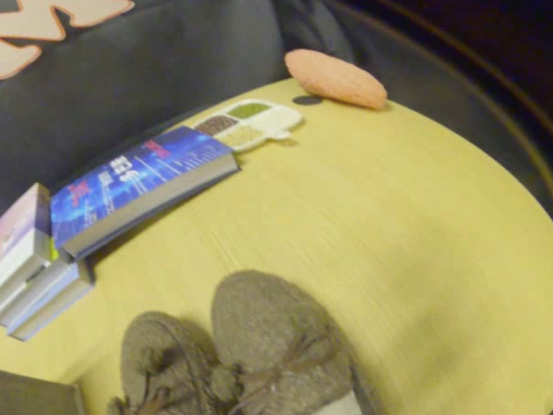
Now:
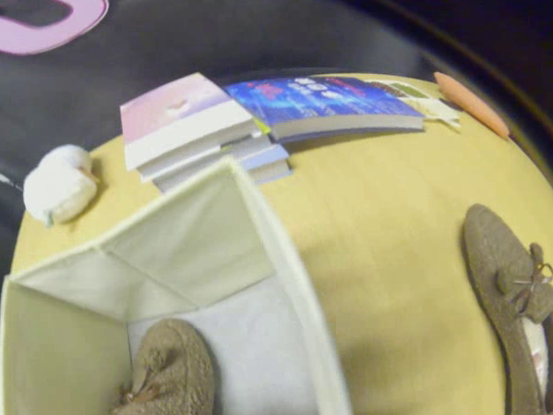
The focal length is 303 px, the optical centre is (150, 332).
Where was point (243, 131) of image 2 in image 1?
[36, 264]
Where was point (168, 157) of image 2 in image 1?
out of view
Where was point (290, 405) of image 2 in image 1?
out of view
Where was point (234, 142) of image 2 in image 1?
[35, 275]
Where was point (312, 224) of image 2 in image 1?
[100, 335]
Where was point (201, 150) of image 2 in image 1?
[15, 288]
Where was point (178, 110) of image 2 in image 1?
[7, 243]
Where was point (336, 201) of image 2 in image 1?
[120, 307]
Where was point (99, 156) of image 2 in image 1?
out of view
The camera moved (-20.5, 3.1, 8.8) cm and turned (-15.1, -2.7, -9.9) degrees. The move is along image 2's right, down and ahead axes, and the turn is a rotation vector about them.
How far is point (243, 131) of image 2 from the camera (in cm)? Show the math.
In image 1: (36, 264)
Lens distortion: too large to triangulate
Estimated depth ≈ 24.2 cm
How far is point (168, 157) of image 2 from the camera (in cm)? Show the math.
In image 1: out of view, so can't triangulate
Estimated depth ≈ 28.0 cm
